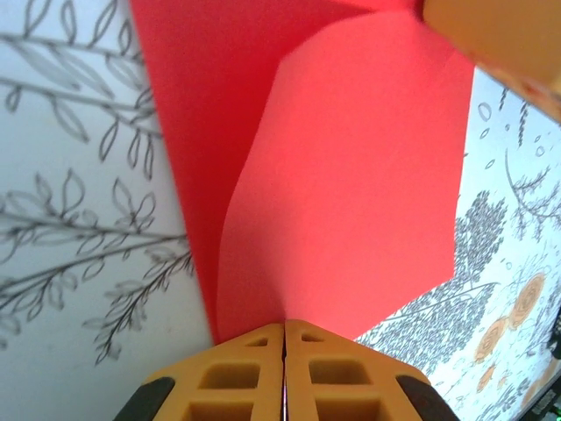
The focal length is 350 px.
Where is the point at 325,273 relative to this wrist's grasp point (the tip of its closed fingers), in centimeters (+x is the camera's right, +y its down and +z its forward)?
(1.2, -1.8, 0.2)

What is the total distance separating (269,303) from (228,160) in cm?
3.9

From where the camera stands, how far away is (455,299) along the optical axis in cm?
15.2

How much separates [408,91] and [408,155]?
0.02 meters

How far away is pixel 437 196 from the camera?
11.5 centimetres

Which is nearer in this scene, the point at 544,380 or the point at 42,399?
the point at 42,399

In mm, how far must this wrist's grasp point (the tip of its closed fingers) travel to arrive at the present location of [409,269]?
54

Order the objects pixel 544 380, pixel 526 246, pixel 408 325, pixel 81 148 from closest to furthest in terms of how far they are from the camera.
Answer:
1. pixel 81 148
2. pixel 408 325
3. pixel 526 246
4. pixel 544 380

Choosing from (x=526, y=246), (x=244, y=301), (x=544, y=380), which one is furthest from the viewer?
(x=544, y=380)

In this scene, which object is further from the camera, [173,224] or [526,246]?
[526,246]

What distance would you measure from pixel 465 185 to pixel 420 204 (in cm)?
2.7

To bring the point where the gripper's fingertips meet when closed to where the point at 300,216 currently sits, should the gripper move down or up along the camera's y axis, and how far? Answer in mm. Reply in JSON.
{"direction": "up", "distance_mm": 34}

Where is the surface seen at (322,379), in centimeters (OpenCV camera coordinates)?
(1.0, 3.6, 7.3)

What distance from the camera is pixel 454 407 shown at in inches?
7.92

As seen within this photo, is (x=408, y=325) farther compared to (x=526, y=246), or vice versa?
(x=526, y=246)

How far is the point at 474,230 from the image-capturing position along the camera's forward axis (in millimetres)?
141

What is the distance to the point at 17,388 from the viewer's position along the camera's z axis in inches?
2.36

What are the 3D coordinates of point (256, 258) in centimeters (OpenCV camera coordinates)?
(-0.5, 1.1, 8.1)

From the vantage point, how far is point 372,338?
0.12 m

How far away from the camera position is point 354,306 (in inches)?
4.24

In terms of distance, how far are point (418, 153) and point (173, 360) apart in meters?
0.09

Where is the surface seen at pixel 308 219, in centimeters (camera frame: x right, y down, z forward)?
(0.8, 0.2, 8.5)

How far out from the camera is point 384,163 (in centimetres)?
9.4

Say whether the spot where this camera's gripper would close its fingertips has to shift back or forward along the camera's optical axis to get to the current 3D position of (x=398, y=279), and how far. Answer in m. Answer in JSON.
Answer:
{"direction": "forward", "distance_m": 0.024}

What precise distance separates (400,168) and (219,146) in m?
0.06

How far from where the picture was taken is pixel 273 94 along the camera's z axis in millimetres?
70

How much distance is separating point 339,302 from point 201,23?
0.08 metres
